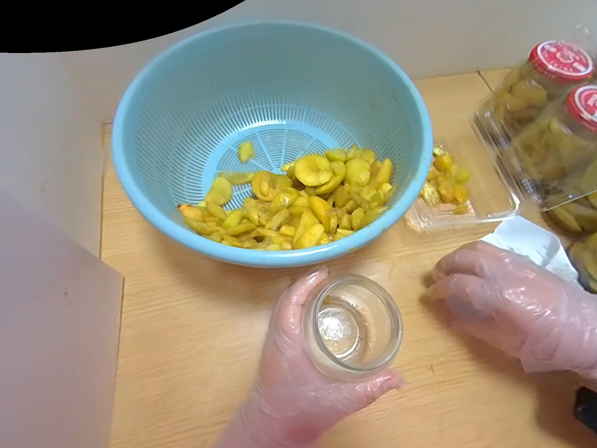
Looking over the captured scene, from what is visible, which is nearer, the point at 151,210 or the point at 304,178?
the point at 151,210

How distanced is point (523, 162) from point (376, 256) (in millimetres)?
252

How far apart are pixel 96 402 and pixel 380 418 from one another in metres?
0.34

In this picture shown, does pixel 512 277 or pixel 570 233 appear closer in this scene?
pixel 512 277

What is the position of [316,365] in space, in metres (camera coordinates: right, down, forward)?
(0.014, 0.111, 0.214)

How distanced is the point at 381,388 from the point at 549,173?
36.6cm

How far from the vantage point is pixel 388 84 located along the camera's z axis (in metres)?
0.32

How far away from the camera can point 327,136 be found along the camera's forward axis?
417mm

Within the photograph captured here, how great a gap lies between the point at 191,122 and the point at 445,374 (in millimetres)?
437

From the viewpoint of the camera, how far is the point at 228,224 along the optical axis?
0.32m

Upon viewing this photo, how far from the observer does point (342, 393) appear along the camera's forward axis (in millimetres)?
208

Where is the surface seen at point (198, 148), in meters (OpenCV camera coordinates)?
(-0.141, -0.107, 0.385)

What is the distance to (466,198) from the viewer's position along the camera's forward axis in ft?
1.26

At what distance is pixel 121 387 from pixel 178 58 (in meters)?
0.37

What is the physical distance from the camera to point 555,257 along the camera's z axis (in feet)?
1.11

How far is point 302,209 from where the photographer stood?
0.33 m

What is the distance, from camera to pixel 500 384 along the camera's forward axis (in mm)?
290

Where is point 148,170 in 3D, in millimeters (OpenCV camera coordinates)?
(-158, -57, 287)

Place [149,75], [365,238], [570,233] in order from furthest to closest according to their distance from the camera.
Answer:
[570,233]
[149,75]
[365,238]

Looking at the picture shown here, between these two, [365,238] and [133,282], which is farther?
[133,282]

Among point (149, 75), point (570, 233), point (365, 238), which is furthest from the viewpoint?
point (570, 233)

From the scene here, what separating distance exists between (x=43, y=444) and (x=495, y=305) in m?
0.45

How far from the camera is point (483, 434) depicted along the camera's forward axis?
267mm
